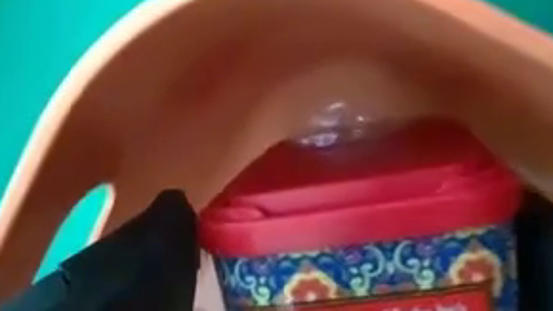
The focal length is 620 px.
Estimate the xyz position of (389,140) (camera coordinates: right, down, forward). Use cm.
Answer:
(2.0, -0.3, 10.7)

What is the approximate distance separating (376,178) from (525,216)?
28 mm

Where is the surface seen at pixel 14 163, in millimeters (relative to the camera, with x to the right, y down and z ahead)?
(-68, 2, 162)

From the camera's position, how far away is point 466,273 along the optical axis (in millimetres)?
80

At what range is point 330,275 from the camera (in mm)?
82

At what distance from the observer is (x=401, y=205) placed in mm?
80

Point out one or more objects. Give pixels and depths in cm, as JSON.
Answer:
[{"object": "red lid", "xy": [361, 201], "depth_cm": 8.2}, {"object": "red-lidded paprika tin", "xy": [363, 310], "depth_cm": 8.2}]

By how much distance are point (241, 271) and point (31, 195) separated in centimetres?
3.0

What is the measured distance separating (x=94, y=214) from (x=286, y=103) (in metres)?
0.063

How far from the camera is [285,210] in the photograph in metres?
0.084

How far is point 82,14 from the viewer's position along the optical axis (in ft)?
0.497

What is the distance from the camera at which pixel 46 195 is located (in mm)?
86

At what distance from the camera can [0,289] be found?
0.089 m

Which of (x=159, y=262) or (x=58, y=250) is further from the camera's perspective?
(x=58, y=250)

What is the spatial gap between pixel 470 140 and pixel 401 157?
0.040 ft

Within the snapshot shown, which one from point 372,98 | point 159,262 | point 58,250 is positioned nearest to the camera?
point 159,262

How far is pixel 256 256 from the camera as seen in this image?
0.276 feet
